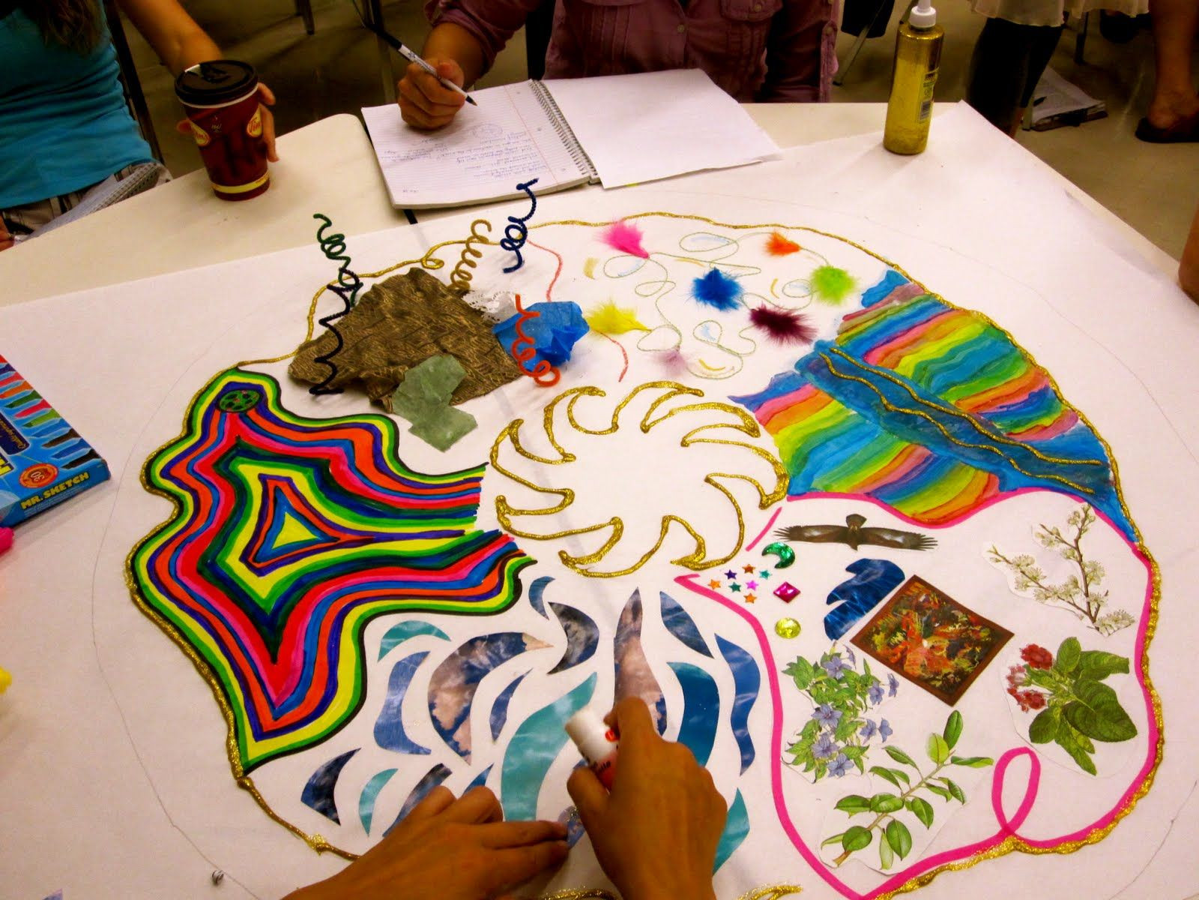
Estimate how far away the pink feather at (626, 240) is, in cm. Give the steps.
Endpoints: (603, 238), (649, 253)
Actual size ≈ 6.2 cm
Apparent size = √((649 − 603)² + (253 − 238)²) = 48 px
Focal length ≈ 930 px
Depth = focal length × actual size / apparent size = 930 × 6.2 / 48 = 120.1 cm
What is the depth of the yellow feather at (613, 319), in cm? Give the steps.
Endpoints: (585, 317), (648, 329)
Actual size ≈ 7.5 cm
Apparent size = √((648 − 585)² + (329 − 317)²) = 64 px
Depth = focal length × actual size / apparent size = 930 × 7.5 / 64 = 109.0 cm
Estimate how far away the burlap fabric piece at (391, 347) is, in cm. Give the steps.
Endpoints: (288, 370), (521, 372)
Actual size ≈ 26.5 cm
Apparent size = √((521 − 288)² + (372 − 370)²) = 233 px
Depth = focal length × actual size / apparent size = 930 × 26.5 / 233 = 105.8 cm
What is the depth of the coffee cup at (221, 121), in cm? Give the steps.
Endpoints: (208, 60), (258, 195)
Actual size ≈ 18.4 cm
Apparent size = √((258 − 208)² + (195 − 60)²) = 144 px
Depth = focal length × actual size / apparent size = 930 × 18.4 / 144 = 118.8 cm
